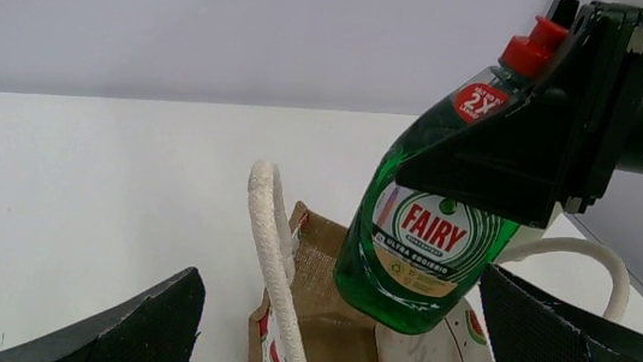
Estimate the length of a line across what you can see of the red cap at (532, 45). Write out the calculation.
Real size ≈ 2.8 cm
Edges: (515, 70), (550, 20)
Size in the image = √((550 − 515)² + (70 − 20)²) = 61 px
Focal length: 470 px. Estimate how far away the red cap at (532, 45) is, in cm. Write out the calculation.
Distance = focal length × real size / size in the image = 470 × 2.8 / 61 = 21.6 cm
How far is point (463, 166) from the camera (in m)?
0.23
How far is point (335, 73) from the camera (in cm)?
78.3
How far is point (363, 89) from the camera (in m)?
0.83
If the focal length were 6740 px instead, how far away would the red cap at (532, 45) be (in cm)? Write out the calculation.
Distance = focal length × real size / size in the image = 6740 × 2.8 / 61 = 309.4 cm
